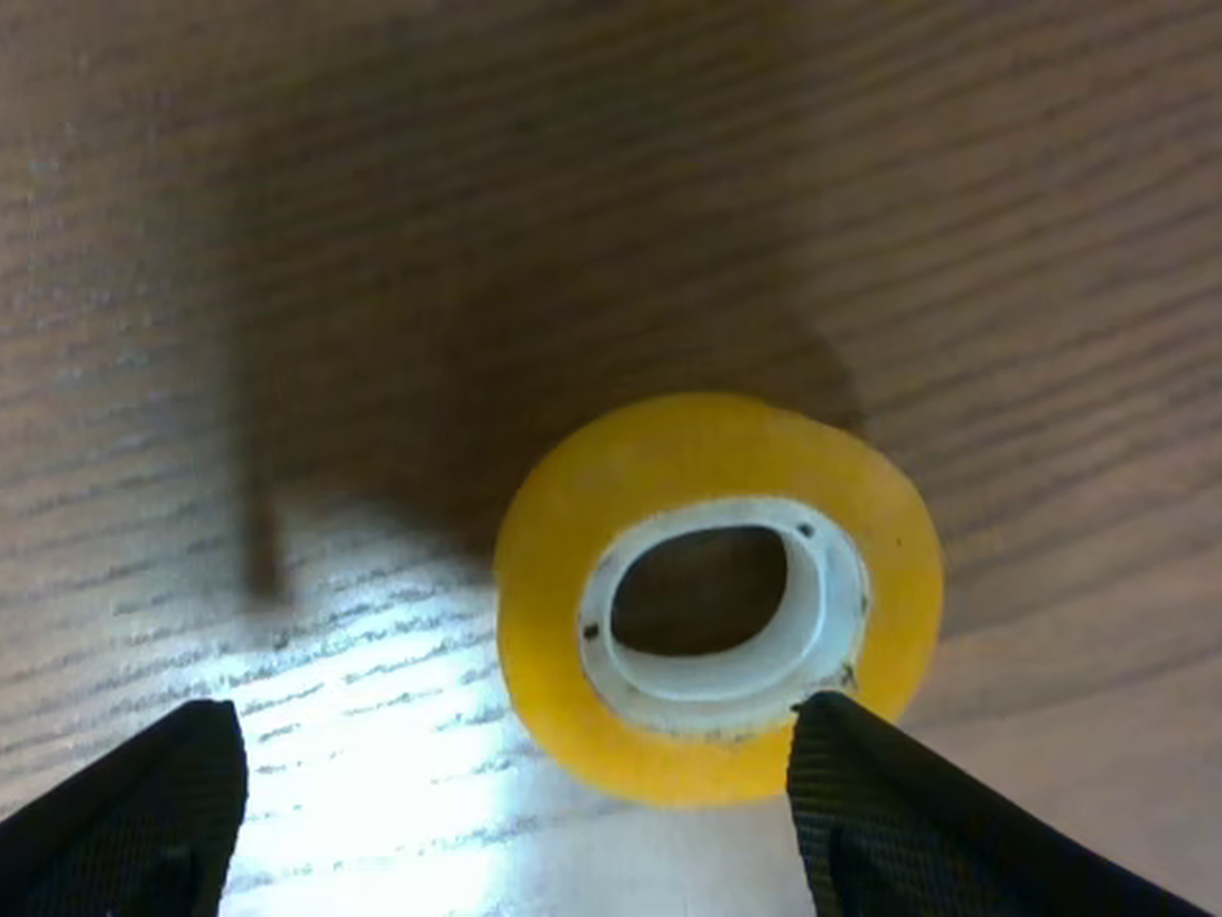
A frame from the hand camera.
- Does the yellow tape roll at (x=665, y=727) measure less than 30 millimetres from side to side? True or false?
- False.
